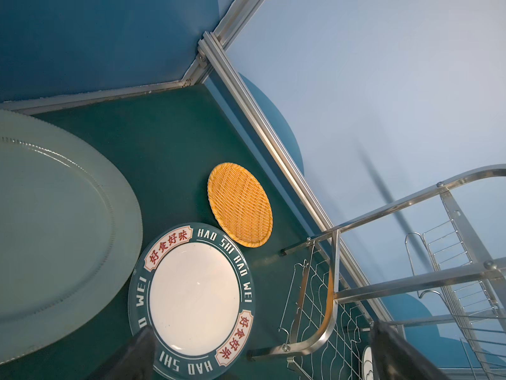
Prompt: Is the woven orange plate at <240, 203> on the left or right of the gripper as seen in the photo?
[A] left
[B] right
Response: A

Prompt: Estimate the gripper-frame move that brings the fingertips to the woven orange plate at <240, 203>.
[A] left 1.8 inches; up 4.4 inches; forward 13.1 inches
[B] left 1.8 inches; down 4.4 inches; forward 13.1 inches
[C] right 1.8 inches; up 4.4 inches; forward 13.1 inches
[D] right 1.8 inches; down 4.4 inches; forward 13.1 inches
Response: B

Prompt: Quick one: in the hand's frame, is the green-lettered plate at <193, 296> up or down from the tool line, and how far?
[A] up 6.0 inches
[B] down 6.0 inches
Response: B

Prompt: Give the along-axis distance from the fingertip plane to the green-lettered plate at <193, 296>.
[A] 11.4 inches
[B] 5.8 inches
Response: B

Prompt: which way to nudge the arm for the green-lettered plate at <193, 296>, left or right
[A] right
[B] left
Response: B

